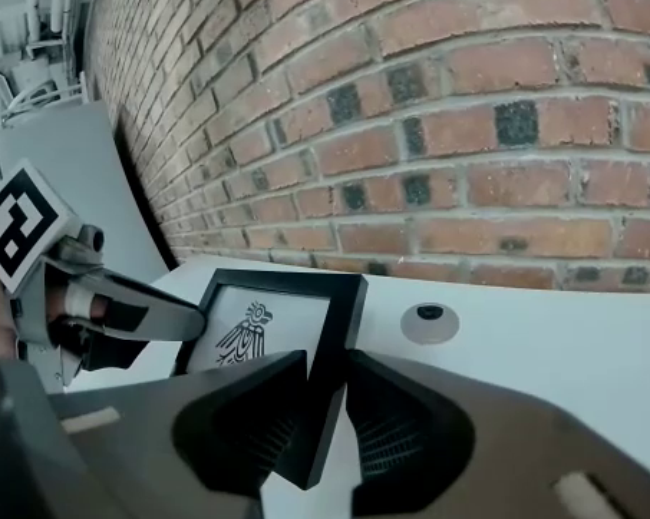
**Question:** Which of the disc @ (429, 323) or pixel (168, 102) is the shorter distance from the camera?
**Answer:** the disc @ (429, 323)

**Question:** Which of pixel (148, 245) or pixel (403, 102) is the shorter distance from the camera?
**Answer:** pixel (403, 102)

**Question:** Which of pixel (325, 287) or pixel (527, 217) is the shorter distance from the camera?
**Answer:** pixel (325, 287)

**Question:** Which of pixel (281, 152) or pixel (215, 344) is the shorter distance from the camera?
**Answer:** pixel (215, 344)

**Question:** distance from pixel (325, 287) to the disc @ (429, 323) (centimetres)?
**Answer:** ~14.1 centimetres

